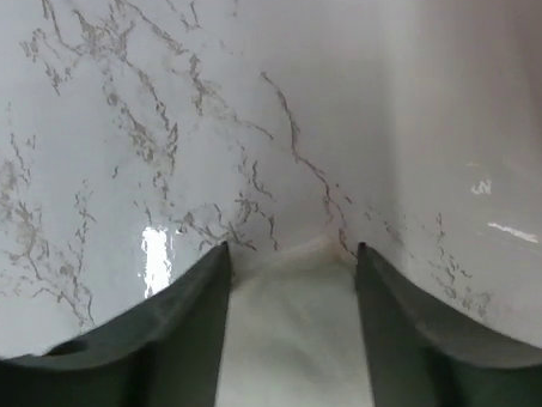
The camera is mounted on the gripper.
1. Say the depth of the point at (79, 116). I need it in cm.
15.5 cm
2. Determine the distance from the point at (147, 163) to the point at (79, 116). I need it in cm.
2.7 cm
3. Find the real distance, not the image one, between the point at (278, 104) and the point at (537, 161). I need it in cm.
8.5 cm
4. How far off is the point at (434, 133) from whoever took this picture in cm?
14.6 cm
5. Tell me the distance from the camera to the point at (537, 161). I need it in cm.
14.4 cm
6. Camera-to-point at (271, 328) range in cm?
15.7 cm
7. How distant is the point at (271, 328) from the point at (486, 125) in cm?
9.6 cm
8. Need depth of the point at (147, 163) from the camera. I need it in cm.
15.4 cm
